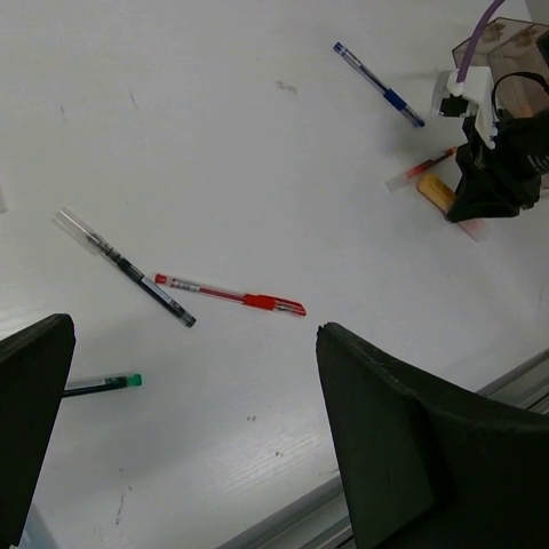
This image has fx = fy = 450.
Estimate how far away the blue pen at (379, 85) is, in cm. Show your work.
Physical size: about 14.8 cm
Endpoints: (336, 44), (422, 126)
Size in the image = sqrt((422 - 336)^2 + (126 - 44)^2) = 119 px
Depth = focal length * physical size / size in the image = 450 * 14.8 / 119 = 56.0 cm
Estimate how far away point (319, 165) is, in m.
0.475
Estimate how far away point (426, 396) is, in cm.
8.3
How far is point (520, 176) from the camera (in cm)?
44.0
